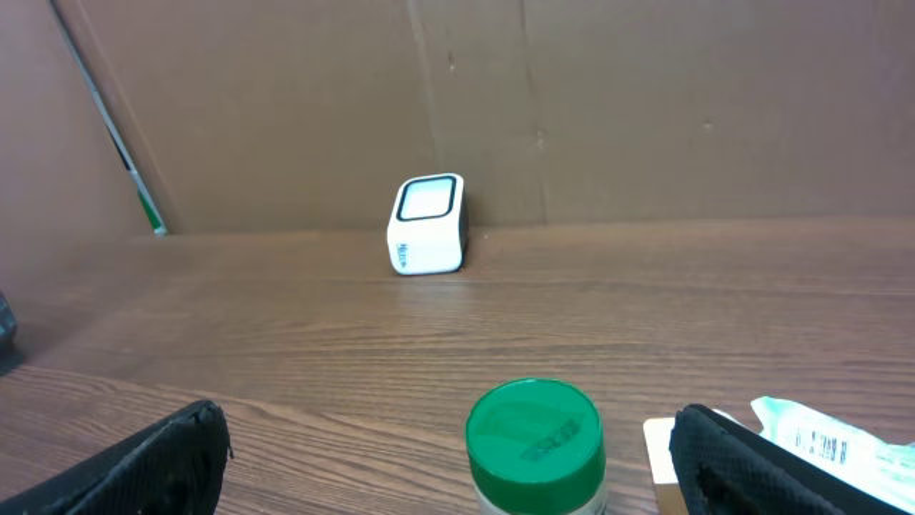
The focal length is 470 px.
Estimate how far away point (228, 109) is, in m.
0.78
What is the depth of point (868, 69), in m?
0.44
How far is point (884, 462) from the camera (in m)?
0.20
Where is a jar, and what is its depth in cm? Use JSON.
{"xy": [532, 435], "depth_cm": 21.7}
